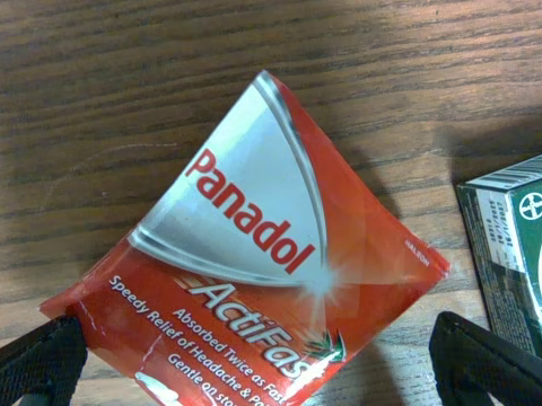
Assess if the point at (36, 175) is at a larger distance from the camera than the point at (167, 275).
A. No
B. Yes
B. Yes
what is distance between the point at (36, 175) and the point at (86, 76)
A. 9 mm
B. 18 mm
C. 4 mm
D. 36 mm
D. 36 mm
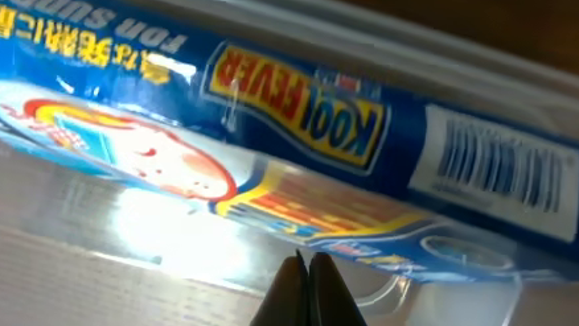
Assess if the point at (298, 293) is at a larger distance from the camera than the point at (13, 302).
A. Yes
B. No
B. No
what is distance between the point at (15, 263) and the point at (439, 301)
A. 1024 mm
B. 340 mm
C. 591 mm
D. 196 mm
D. 196 mm
